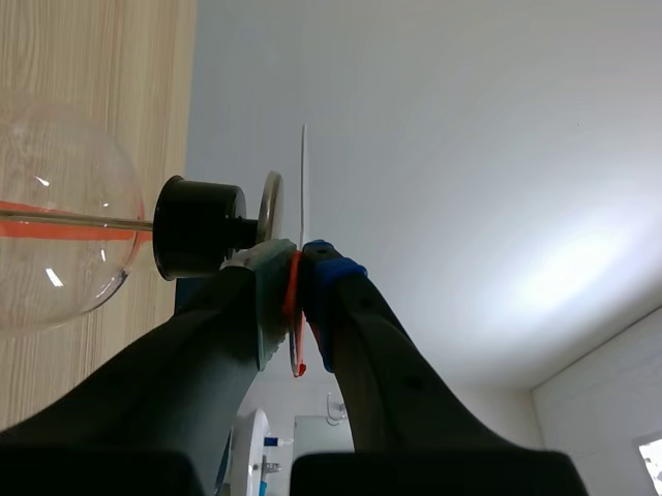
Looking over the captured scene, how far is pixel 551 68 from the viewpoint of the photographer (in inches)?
38.78

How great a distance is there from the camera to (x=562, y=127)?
111.9 centimetres

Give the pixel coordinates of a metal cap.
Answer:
(270, 210)

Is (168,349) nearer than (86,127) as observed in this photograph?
Yes

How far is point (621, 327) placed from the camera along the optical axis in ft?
6.53

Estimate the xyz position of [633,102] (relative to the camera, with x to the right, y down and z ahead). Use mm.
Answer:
(779, -375, 1048)

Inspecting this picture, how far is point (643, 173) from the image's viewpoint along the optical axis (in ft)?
4.04

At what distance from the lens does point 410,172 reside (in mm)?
1270

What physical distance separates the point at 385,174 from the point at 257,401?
205.7 cm

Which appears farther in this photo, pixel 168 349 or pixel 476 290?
pixel 476 290

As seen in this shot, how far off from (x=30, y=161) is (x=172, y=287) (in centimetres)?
29.4

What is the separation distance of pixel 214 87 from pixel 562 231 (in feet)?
4.16

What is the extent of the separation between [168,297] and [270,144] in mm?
786

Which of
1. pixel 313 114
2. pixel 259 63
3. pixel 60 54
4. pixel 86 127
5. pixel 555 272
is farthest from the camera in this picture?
pixel 555 272

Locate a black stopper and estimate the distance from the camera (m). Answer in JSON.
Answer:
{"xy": [201, 243], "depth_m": 0.141}

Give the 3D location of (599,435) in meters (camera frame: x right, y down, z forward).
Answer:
(1.409, 1.023, 2.142)

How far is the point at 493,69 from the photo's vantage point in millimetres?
993

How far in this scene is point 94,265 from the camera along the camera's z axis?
318 mm

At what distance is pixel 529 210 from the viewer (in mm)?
1385
